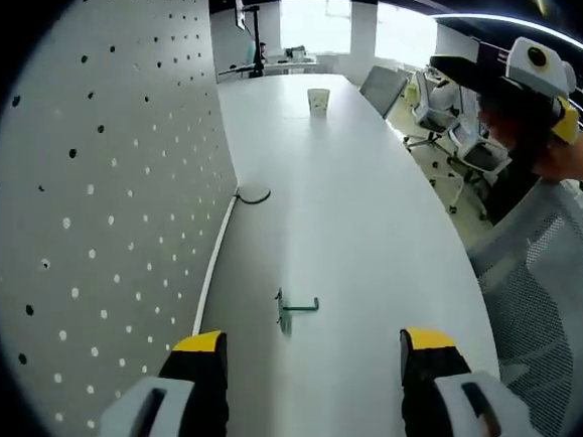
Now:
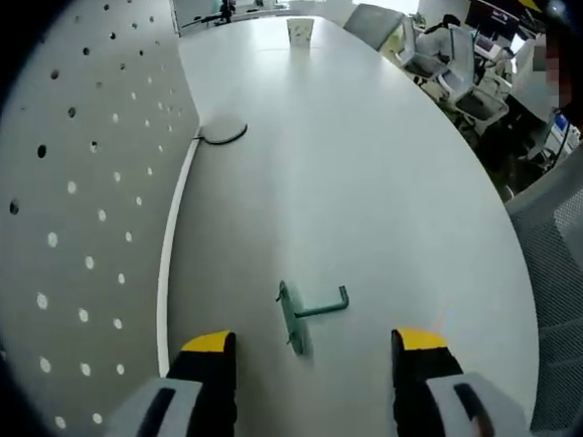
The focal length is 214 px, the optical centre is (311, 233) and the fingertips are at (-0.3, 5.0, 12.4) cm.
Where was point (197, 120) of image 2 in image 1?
[235, 180]
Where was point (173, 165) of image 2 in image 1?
[214, 218]
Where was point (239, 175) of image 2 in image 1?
[262, 227]
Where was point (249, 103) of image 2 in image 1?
[274, 168]
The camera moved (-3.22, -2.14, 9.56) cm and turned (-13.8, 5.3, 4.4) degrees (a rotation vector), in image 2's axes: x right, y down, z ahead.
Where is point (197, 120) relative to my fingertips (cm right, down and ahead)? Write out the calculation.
Same point in image 1: (235, 180)
Lens distortion: too large to triangulate
Depth ≈ 19.3 cm
Right of the camera ≈ -13.0 cm
Down from the camera ≈ -12.9 cm
From the fingertips = (right, down, depth) - fingertips = (-13.0, -12.9, 19.3) - (-0.3, 5.0, 12.4) = (-12.7, -17.9, 6.9) cm
Between the fingers? no
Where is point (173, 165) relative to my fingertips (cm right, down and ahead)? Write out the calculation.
Same point in image 1: (214, 218)
Lens distortion: too large to triangulate
Depth ≈ 15.0 cm
Right of the camera ≈ -12.0 cm
Down from the camera ≈ -5.9 cm
From the fingertips = (right, down, depth) - fingertips = (-12.0, -5.9, 15.0) - (-0.3, 5.0, 12.4) = (-11.7, -10.9, 2.6) cm
Between the fingers? no
